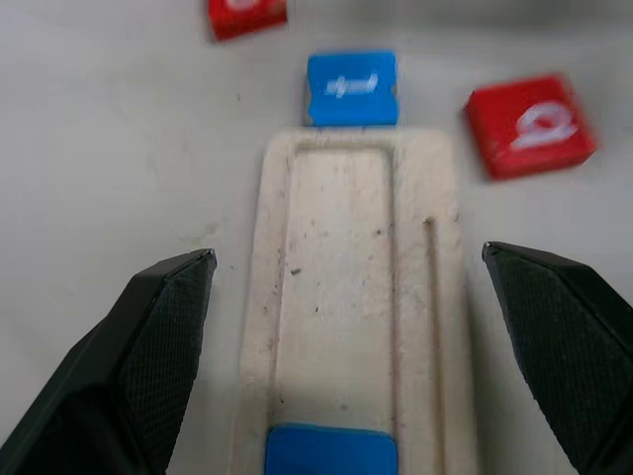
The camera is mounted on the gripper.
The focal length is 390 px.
The z-distance from the camera to the spot at (369, 384) is 11.2 cm.
The z-distance from the camera to the spot at (268, 271) is 12.8 cm.
Measured in 3D, the distance from the spot at (268, 271) to the spot at (453, 136) is 8.4 cm.
The Euclidean distance from the spot at (396, 169) to the spot at (339, 315) measures 5.5 cm.
The estimated depth of the spot at (338, 94) from the camera is 14.2 cm.
